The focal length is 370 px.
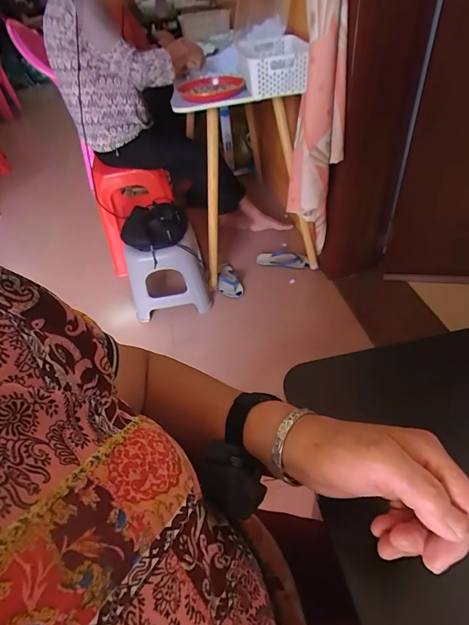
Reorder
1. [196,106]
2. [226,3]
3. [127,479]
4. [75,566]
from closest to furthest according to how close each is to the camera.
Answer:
[75,566] < [127,479] < [196,106] < [226,3]

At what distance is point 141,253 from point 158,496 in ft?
3.995

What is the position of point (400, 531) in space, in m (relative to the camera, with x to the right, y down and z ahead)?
(0.103, 0.136, 0.233)

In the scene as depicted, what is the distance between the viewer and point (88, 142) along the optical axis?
1.363 metres

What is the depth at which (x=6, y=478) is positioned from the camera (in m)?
0.173

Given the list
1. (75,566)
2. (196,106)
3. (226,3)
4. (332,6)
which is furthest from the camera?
(226,3)

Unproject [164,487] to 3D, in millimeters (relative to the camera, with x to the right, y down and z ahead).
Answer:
(-42, 105, 225)

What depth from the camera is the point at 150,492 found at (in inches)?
8.54

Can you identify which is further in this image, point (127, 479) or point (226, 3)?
point (226, 3)

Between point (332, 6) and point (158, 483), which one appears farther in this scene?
point (332, 6)

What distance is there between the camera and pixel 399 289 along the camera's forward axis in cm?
158.8

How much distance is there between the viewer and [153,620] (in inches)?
7.10

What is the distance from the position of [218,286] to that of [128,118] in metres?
0.718

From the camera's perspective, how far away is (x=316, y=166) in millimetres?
1180

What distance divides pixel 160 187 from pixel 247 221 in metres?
0.508

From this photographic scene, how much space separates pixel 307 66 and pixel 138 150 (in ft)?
2.171

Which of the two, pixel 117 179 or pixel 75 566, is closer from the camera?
pixel 75 566

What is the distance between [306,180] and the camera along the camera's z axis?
122.5 centimetres

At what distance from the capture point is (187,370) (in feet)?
1.243

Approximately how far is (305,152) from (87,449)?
116.2 cm

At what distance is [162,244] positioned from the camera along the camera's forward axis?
1.331m

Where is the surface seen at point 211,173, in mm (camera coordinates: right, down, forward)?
(-83, -509, 1374)

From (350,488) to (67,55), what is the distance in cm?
146.5
